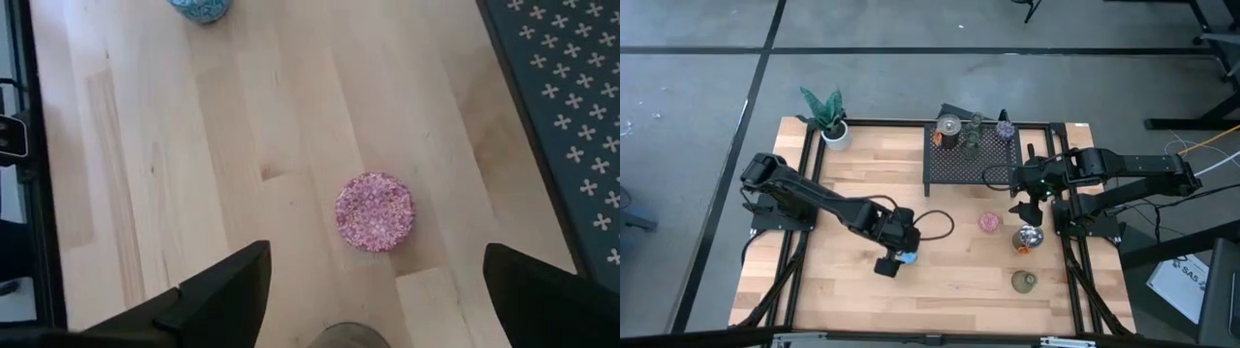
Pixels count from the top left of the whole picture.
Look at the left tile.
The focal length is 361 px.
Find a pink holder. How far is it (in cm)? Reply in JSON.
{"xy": [375, 211], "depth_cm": 27.5}
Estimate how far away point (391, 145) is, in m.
0.318
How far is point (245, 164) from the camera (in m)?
0.341
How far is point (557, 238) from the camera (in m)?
0.284
